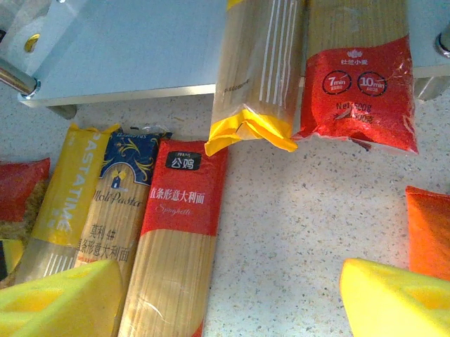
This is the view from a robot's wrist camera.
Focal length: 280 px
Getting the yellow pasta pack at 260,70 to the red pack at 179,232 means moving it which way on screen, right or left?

Left

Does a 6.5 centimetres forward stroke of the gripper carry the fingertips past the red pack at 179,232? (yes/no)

No

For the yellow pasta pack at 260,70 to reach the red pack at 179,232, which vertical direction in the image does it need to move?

Down

